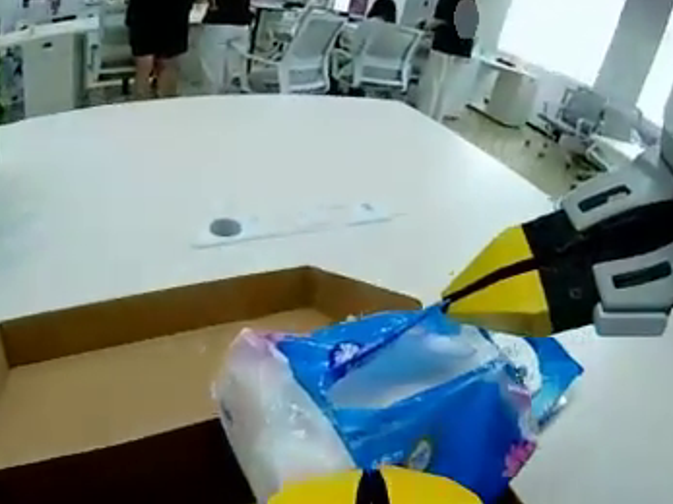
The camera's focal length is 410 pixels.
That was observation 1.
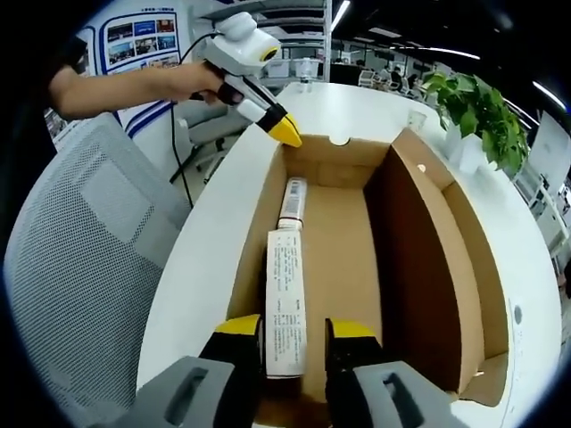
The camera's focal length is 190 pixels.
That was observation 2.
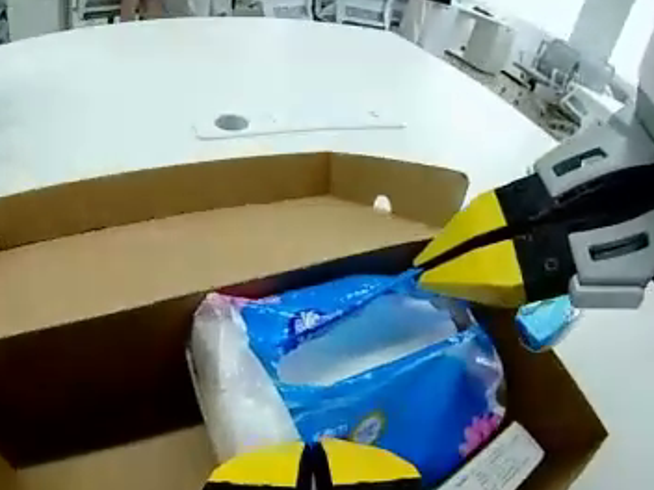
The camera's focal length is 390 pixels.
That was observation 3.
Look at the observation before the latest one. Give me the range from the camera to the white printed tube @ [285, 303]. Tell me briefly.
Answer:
Roughly 121 mm.
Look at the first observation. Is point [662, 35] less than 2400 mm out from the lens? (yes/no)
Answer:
no
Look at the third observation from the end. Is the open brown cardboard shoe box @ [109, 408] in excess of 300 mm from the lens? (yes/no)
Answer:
no
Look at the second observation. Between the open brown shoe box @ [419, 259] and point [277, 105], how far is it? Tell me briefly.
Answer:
Somewhere around 247 mm.
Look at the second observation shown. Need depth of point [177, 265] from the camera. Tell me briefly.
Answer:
211 mm, roughly.
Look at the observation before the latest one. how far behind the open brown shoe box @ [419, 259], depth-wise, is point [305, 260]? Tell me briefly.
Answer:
It's 67 mm farther away.
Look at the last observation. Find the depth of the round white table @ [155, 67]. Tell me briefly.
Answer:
Estimated at 536 mm.
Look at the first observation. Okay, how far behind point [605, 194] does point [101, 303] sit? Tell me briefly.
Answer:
143 mm behind.
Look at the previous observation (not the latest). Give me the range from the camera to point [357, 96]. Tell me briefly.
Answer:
The depth is 797 mm.
